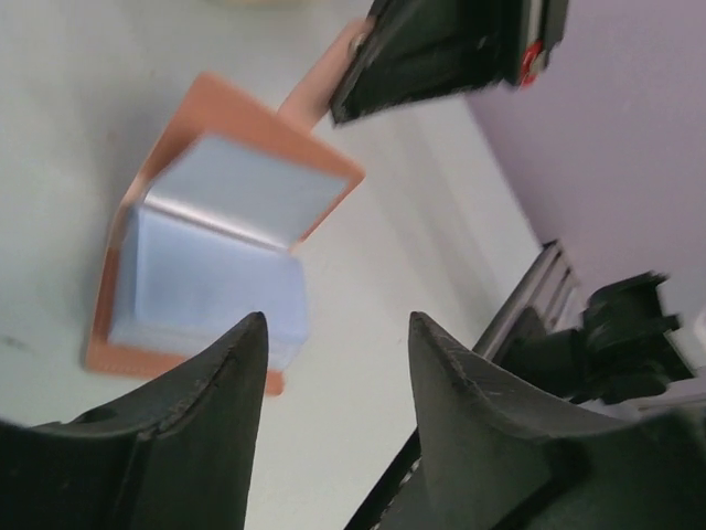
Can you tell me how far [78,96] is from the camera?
0.784 feet

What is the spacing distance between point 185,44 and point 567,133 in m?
0.545

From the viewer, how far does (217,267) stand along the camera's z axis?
0.239 meters

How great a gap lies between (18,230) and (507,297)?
0.465 m

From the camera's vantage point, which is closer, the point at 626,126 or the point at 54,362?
the point at 54,362

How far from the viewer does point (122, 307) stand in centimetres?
20.8

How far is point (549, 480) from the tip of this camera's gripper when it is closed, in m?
0.102

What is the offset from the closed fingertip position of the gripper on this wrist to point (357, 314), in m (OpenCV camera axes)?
(0.008, 0.017, 0.190)

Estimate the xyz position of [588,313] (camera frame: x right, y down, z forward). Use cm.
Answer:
(21.1, 4.3, 42.7)

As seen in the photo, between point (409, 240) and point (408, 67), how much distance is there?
0.215 meters

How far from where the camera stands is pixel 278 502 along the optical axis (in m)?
0.241

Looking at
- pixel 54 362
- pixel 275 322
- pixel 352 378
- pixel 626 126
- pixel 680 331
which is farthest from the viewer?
pixel 626 126

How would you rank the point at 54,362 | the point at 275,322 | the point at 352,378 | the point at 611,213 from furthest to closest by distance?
the point at 611,213
the point at 352,378
the point at 275,322
the point at 54,362

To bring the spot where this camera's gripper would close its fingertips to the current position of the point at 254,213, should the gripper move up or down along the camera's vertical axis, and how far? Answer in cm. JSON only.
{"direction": "up", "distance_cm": 4.6}

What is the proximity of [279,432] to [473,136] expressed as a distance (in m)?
0.503

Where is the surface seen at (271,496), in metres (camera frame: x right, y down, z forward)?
(-0.042, 0.118, 0.240)

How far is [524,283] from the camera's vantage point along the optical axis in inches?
22.95

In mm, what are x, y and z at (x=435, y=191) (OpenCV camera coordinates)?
(85, -76, 494)

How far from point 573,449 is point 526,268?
59.5cm

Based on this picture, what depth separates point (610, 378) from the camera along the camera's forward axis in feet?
1.286

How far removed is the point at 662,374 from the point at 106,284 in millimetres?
396

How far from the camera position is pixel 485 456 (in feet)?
0.212

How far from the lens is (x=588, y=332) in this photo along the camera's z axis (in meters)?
0.415

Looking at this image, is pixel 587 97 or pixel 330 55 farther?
pixel 587 97

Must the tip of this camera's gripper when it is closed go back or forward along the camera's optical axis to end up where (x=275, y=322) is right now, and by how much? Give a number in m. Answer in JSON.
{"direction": "forward", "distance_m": 0.104}

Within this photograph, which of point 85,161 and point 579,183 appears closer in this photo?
point 85,161

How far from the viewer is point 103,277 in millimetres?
215
